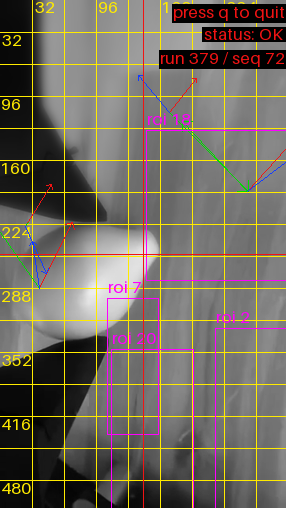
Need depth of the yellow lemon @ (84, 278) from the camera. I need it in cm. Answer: 8.5 cm.
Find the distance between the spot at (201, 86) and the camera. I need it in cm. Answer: 9.7 cm.
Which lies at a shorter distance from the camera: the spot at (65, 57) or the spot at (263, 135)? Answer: The spot at (263, 135).
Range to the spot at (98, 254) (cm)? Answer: 8.8 cm.
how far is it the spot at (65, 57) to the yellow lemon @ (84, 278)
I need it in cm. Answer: 11.4 cm.
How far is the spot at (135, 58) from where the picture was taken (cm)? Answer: 10.8 cm.
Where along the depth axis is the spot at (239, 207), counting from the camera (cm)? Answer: 9.4 cm.
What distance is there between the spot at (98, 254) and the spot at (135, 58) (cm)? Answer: 8.6 cm.
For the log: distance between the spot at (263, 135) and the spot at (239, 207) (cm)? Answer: 2.5 cm.
